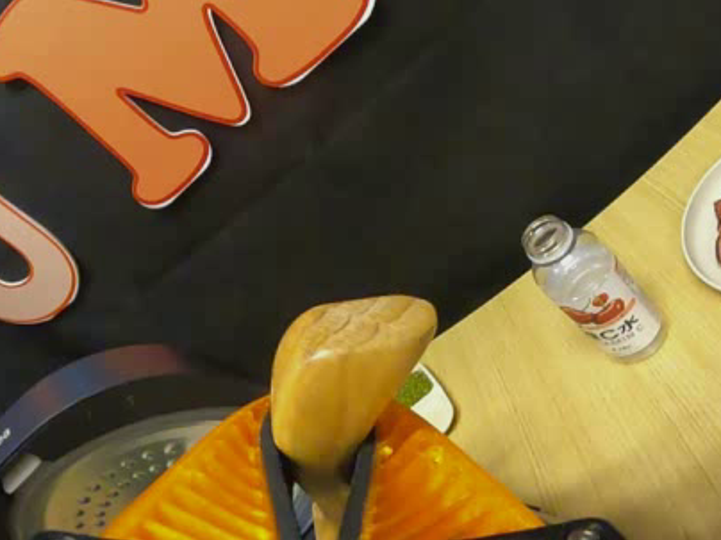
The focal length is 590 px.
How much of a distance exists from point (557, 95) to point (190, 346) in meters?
0.625

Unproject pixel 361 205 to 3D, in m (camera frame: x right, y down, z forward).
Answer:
(0.001, -0.085, 0.665)

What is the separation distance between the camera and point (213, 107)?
0.573 m

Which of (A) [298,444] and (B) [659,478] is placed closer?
(A) [298,444]

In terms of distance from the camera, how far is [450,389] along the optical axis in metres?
0.684

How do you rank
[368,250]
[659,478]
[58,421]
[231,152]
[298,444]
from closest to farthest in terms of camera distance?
1. [298,444]
2. [58,421]
3. [659,478]
4. [231,152]
5. [368,250]

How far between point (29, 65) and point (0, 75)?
1.73 inches

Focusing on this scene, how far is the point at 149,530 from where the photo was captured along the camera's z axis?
0.087 metres

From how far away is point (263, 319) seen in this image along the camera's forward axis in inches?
30.41

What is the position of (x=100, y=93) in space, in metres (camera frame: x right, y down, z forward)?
(-0.286, -0.210, 0.549)

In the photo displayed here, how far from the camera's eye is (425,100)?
1.939 ft

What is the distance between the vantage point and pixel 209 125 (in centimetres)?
58.8

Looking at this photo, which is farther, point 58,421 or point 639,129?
point 639,129

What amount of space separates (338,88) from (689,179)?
427 millimetres

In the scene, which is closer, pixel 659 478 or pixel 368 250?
pixel 659 478

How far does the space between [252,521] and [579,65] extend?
2.079 feet

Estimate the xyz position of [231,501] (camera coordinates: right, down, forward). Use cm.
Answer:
(-2.3, 5.2, 9.9)

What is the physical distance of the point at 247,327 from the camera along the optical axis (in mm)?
780

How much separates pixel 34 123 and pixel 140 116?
0.139 meters

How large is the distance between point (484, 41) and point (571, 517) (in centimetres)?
54.5

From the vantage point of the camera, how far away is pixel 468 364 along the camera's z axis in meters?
0.691

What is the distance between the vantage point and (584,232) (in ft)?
1.418

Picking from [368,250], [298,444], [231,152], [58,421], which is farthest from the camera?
[368,250]
